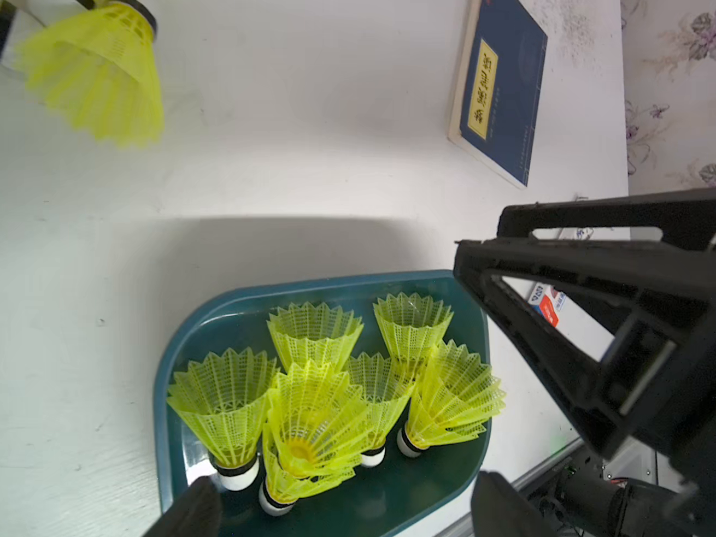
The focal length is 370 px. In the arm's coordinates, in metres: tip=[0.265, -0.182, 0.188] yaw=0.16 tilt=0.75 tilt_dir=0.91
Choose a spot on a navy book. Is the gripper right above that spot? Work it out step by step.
Navy book: at (503, 80)
Where the gripper would land: (212, 378)
Gap right in the picture ≈ 0.305 m
Gap up in the picture ≈ 0.260 m
Picture right, in the arm's axes = (cos(yaw), sin(yaw)) = (cos(0.16), sin(0.16)) = (0.987, 0.159)
Picture up, in the arm's axes = (-sin(yaw), cos(yaw)) = (-0.159, 0.987)
Move = gap right × picture right + gap up × picture up = 0.305 × (0.987, 0.159) + 0.260 × (-0.159, 0.987) = (0.260, 0.305) m
Goal = tip + move = (0.265, -0.182) + (0.260, 0.305) = (0.525, 0.123) m
Distance to move = √(0.260² + 0.305²) = 0.401 m
Lined up (within 0.02 m)? 0.401 ≥ 0.02, so no
